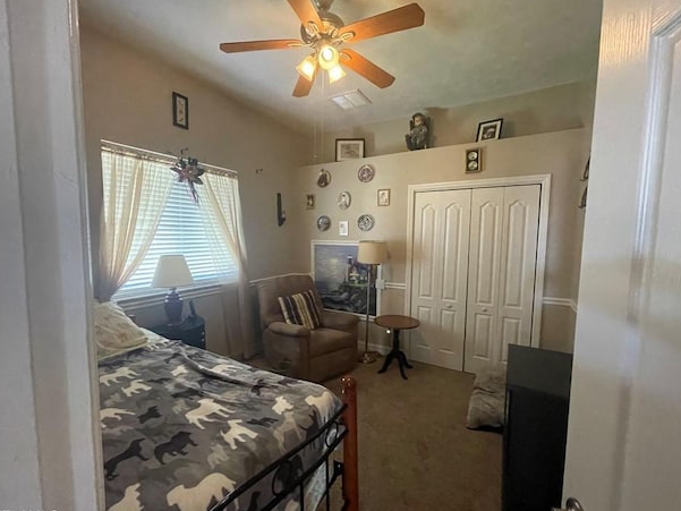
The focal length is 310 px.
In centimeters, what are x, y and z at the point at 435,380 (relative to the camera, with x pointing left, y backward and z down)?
(-98, -318, 129)

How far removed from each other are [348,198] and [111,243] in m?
2.53

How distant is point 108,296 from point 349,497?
2.26 metres

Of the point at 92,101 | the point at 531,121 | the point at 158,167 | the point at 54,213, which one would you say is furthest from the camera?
the point at 531,121

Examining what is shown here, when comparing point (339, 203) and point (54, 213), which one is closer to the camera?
point (54, 213)

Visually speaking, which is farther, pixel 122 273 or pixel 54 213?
pixel 122 273

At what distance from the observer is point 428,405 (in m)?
2.70

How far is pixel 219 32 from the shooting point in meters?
2.24

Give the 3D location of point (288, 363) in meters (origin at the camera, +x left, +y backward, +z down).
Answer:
(0.51, -2.99, 1.06)

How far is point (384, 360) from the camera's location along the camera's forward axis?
357cm

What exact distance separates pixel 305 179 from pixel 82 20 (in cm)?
252

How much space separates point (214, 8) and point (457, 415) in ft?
11.4

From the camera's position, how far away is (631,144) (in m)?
0.48

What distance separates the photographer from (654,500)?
1.35 ft

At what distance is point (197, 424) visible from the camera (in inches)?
47.3

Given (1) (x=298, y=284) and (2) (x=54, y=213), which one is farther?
(1) (x=298, y=284)

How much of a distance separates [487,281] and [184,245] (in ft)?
10.2

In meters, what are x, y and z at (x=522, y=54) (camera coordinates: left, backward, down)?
(-1.47, -2.53, -1.61)

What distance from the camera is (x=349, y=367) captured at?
3.33m

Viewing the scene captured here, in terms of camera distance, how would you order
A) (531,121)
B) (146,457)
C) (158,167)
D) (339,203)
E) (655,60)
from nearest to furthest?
(655,60)
(146,457)
(158,167)
(531,121)
(339,203)

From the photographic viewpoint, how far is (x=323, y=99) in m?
3.30

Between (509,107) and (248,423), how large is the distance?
12.2 feet

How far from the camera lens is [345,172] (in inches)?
156
